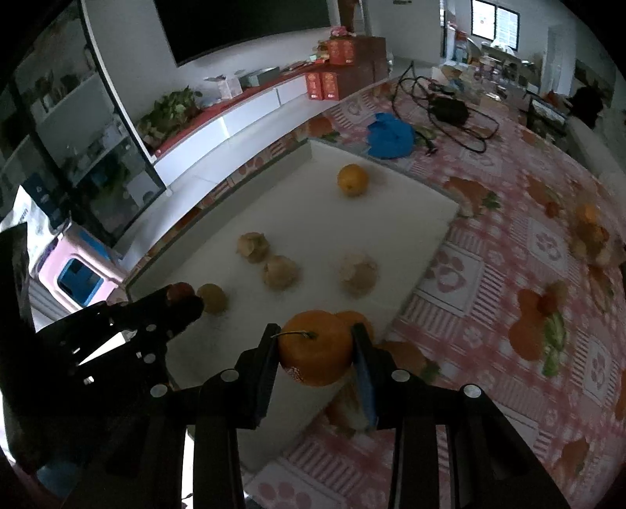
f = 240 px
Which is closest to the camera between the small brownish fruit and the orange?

the orange

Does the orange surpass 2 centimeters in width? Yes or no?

yes

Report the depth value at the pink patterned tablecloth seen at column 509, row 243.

20.1 centimeters

